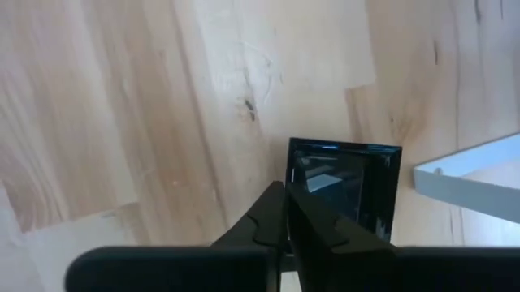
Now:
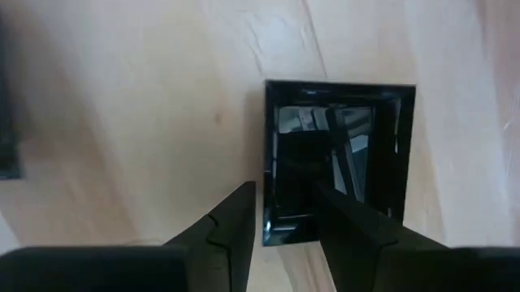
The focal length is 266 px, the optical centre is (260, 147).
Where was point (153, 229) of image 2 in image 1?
out of view
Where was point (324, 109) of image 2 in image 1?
moved
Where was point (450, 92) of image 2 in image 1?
out of view
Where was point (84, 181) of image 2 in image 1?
out of view
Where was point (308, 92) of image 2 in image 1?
moved
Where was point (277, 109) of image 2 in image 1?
moved
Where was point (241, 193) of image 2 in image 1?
on the gripper
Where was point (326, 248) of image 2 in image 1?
on the gripper
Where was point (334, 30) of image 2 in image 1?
out of view
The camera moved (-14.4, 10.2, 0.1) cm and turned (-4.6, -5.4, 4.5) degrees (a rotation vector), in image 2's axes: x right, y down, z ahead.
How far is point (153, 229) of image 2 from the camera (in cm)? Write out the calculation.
Same point in image 1: out of view, so can't triangulate
Depth ≈ 10.9 cm
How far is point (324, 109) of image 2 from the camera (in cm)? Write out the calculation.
Same point in image 1: it moved, so can't triangulate
Depth ≈ 10.5 cm
